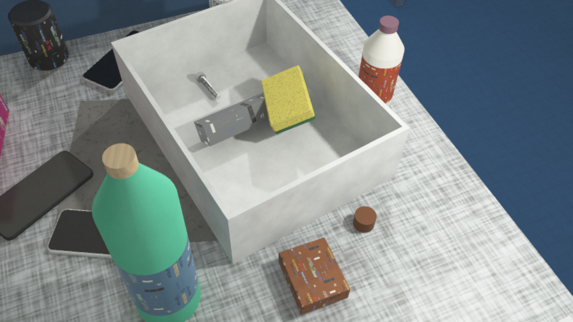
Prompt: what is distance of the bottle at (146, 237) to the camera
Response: 53.7 centimetres

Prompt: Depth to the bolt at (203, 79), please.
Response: 98.6 centimetres

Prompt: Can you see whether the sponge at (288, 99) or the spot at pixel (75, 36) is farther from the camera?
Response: the spot at pixel (75, 36)

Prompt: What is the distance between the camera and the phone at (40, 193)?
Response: 83.3 centimetres

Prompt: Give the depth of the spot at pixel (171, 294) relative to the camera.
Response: 64.9 centimetres

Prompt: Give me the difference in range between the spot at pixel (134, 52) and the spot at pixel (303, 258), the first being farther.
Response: 16.4 centimetres

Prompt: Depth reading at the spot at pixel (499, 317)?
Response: 73.6 centimetres

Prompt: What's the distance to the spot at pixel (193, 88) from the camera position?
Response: 99.0 centimetres

